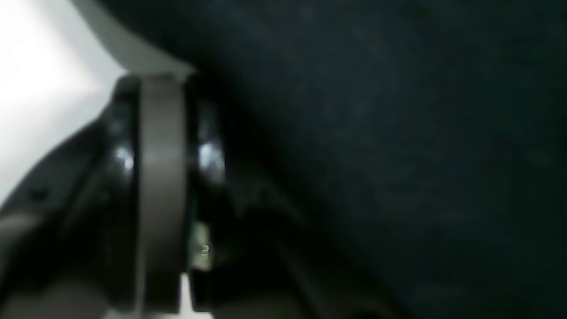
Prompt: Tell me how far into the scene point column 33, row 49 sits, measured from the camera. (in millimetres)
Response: 109 millimetres from the camera.

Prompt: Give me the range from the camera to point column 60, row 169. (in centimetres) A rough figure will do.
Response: Looks like 8 centimetres.

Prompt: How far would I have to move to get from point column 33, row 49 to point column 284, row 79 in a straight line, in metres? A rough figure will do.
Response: Around 0.05 metres, point to point.

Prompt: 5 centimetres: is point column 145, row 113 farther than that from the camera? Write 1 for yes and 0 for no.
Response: 1

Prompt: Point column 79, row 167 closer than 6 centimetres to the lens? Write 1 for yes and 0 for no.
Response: 0

